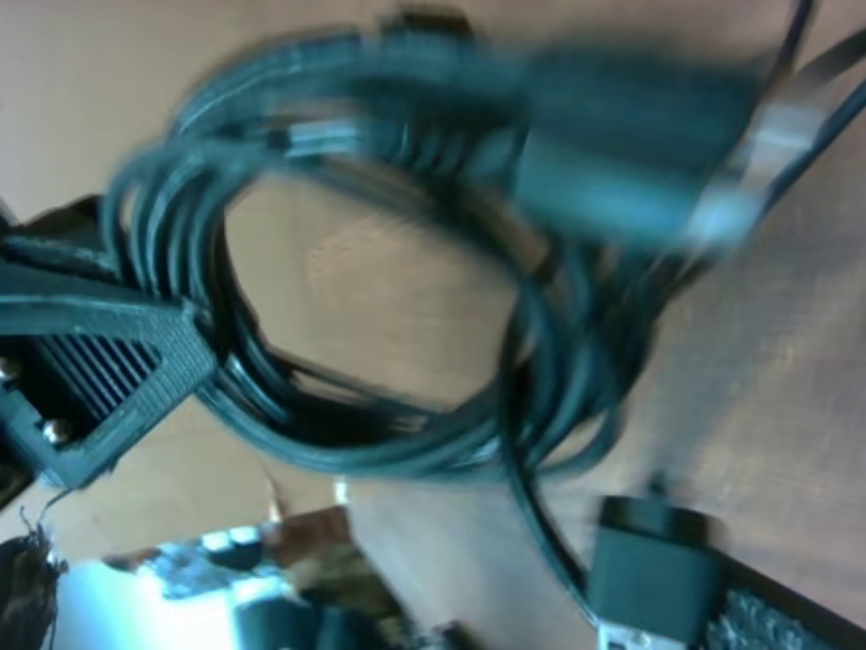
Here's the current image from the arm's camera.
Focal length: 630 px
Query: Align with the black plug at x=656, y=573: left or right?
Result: Right
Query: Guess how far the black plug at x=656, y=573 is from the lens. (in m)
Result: Roughly 0.081 meters
